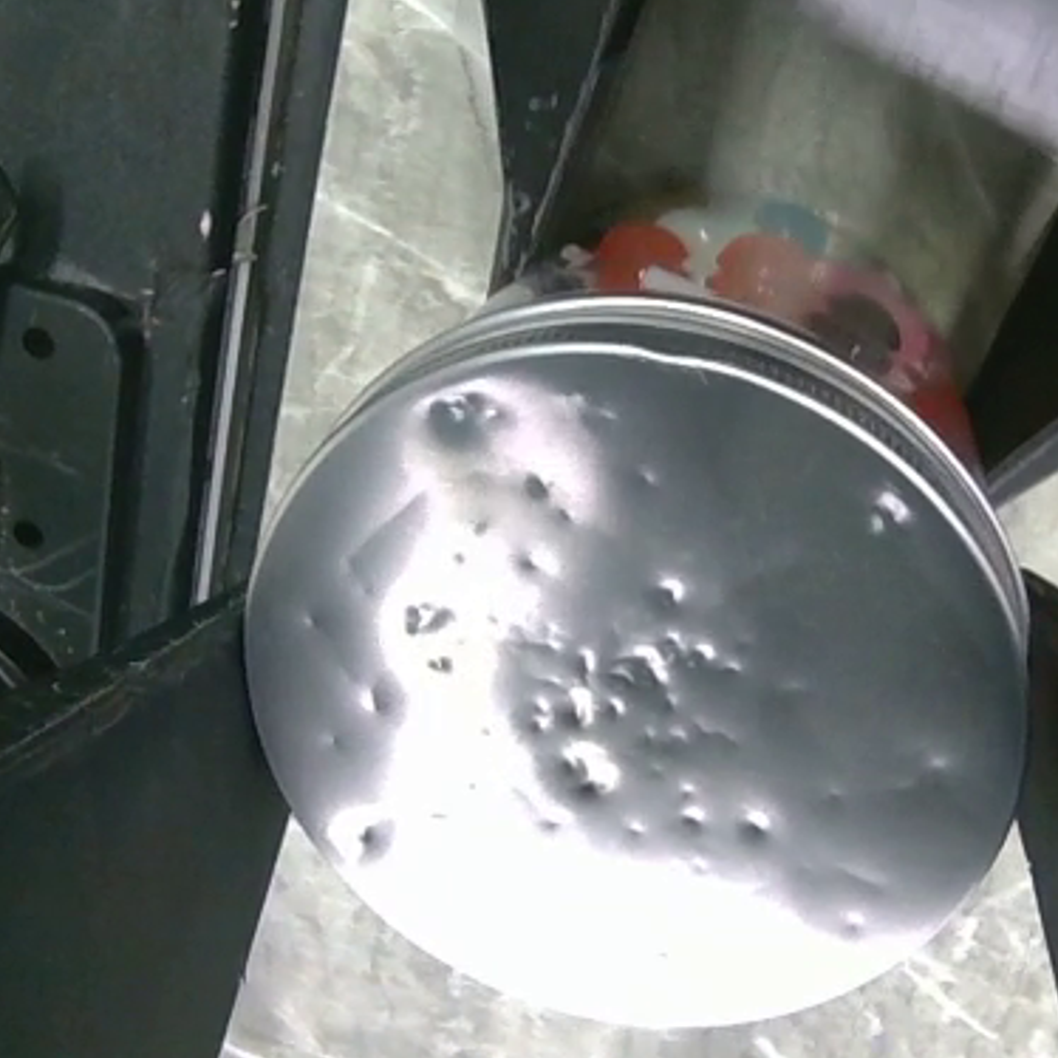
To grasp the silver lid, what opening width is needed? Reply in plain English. The span of the silver lid from edge to edge is 3.3 in.
